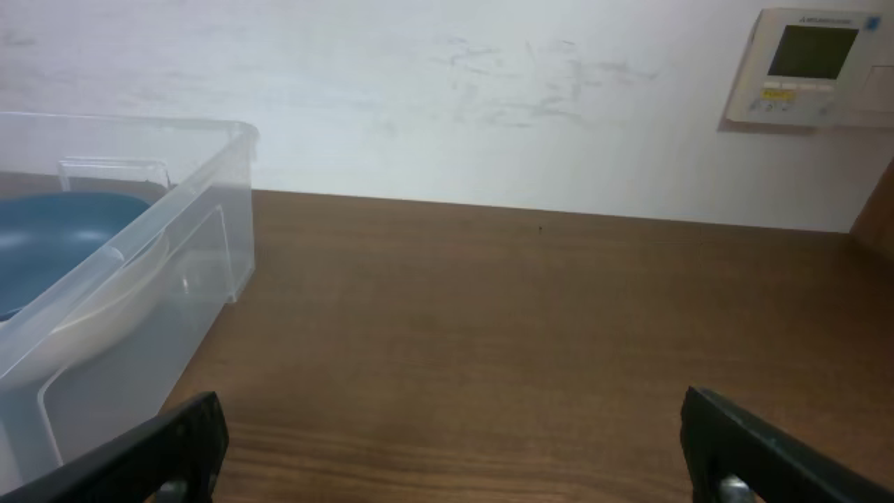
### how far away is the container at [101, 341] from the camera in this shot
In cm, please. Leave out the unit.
22.2

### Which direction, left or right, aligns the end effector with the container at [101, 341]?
left

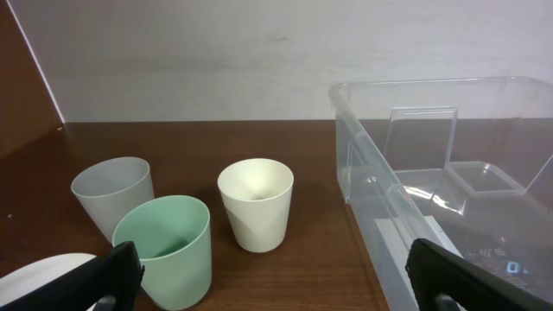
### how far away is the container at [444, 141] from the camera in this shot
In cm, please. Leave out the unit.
41.5

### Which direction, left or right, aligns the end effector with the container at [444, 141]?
right

